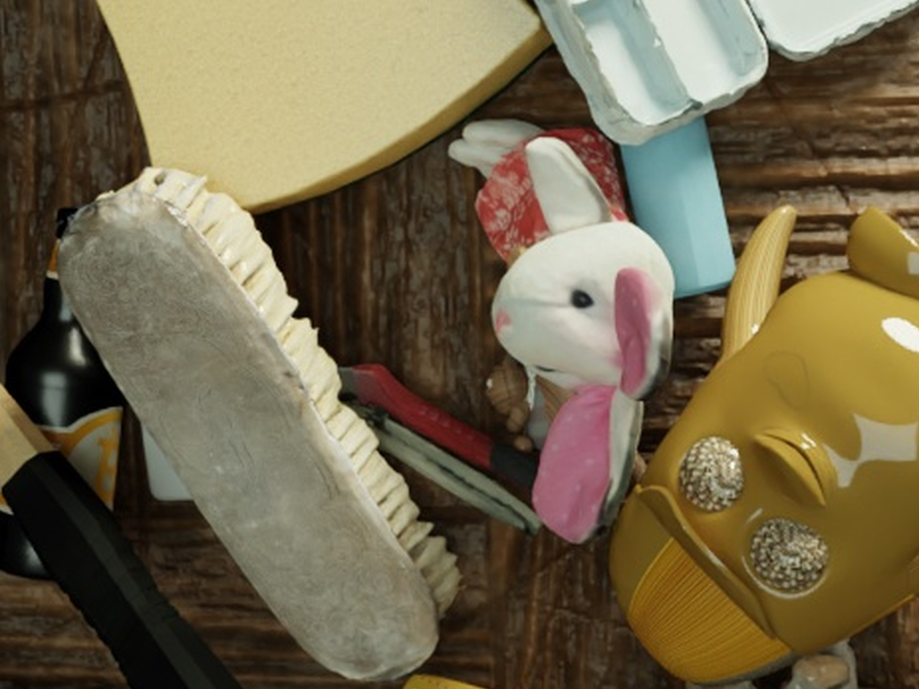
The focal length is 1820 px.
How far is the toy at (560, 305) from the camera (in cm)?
80.2
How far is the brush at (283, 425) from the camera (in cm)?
84.5
